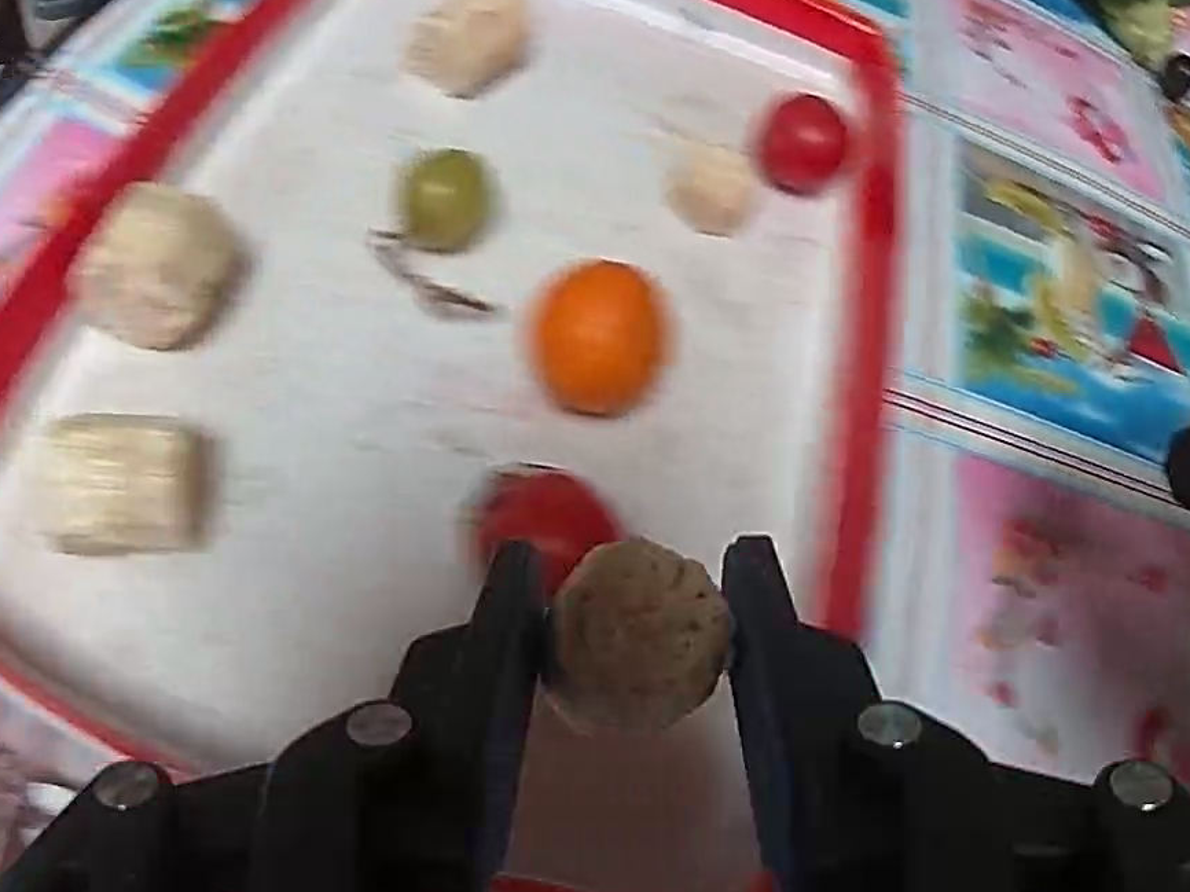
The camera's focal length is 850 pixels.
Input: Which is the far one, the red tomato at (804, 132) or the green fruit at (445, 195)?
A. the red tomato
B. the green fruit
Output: A. the red tomato
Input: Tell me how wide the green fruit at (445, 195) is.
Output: 2.4cm
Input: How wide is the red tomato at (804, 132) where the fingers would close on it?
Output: 2.8cm
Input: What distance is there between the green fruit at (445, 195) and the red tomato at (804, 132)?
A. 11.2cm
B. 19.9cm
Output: A. 11.2cm
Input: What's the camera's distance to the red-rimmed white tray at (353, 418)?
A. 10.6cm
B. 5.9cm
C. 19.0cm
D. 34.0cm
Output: C. 19.0cm
